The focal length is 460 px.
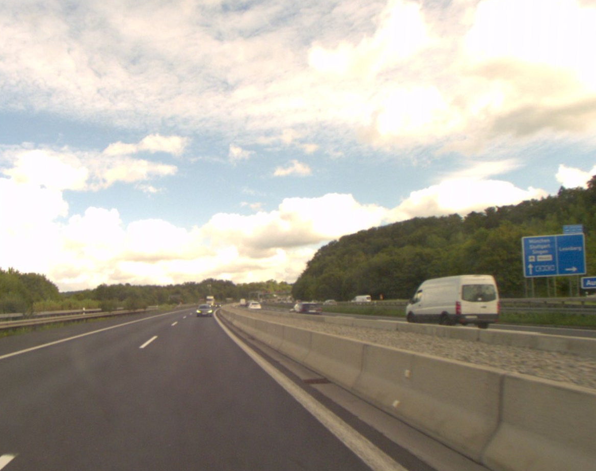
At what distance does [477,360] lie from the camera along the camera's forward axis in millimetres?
7798

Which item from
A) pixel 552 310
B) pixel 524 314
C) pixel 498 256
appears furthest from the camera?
pixel 498 256

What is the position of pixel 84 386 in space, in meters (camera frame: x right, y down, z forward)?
(-4.32, 3.01, 8.39)

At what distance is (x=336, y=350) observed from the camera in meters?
9.22

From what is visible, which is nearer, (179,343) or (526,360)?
(526,360)

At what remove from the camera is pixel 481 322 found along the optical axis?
21318 millimetres

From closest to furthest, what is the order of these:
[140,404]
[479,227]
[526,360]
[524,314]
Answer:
1. [140,404]
2. [526,360]
3. [524,314]
4. [479,227]

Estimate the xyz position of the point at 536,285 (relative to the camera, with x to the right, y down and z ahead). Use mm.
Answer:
(9248, 2247, 21598)

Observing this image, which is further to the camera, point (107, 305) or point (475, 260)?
point (475, 260)

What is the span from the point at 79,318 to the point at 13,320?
14983 mm

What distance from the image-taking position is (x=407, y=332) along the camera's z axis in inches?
483

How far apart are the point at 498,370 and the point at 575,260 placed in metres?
53.8

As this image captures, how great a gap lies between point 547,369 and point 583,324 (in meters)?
23.0

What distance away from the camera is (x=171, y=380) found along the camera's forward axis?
9.42 meters

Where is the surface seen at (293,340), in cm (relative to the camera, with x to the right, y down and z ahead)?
(-23, 297, 1316)

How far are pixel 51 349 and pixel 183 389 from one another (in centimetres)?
966

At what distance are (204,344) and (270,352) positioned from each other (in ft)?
12.1

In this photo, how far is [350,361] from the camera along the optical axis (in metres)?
8.58

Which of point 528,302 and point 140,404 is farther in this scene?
point 528,302

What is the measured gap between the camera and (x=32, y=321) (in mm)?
24556

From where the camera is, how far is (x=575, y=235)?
55.2 meters

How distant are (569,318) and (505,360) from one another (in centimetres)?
2313

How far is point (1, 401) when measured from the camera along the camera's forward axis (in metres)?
6.88
